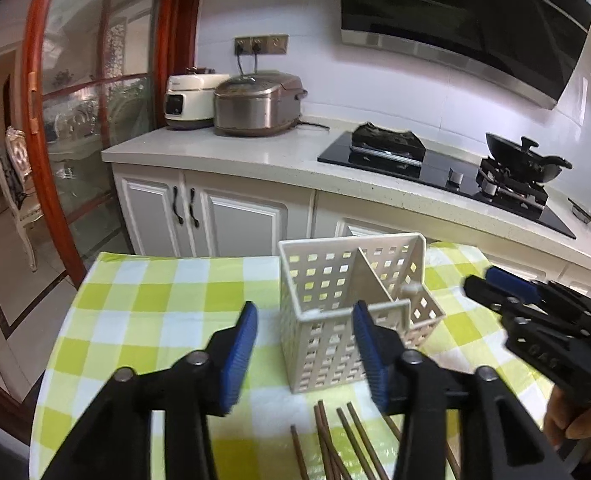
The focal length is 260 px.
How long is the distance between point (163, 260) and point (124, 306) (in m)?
0.113

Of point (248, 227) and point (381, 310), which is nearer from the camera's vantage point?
point (381, 310)

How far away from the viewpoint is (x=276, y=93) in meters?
0.701

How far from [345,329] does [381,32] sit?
0.951 metres

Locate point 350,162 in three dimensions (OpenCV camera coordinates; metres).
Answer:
(0.127, -0.180, 0.580)

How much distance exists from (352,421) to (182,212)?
2.351 ft

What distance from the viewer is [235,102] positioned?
27.37 inches

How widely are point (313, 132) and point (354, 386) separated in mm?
823

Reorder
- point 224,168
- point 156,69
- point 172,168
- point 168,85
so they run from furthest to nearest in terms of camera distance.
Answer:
point 156,69 > point 168,85 > point 172,168 > point 224,168

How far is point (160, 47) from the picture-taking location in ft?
2.811

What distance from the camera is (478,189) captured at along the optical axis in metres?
0.549

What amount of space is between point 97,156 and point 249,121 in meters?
0.711

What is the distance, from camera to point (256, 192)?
24.60 inches

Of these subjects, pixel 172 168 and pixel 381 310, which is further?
pixel 172 168

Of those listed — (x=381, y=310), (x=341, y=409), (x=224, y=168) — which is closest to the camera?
(x=381, y=310)

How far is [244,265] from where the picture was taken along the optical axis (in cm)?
41.3

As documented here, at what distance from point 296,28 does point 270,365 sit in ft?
3.792

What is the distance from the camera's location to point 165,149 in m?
0.671

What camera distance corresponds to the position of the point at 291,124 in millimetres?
845

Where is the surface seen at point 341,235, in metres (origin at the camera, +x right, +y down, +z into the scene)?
(0.110, -0.012, 0.618)

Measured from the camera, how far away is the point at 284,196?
0.608m

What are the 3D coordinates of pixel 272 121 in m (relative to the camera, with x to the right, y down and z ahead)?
(-0.071, -0.361, 0.740)

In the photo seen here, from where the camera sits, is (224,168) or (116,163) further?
(116,163)
